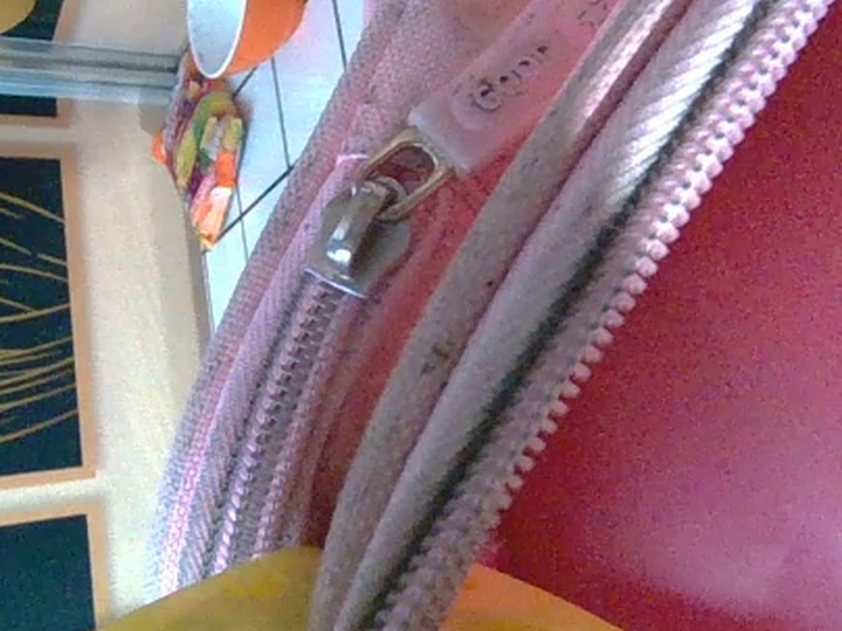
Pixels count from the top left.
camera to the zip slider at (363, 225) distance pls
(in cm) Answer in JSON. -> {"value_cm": 9.2}
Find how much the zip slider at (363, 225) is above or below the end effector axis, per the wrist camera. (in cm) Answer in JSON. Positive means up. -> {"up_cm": 3.7}
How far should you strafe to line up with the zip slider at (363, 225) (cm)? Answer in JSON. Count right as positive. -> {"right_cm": 0.2}
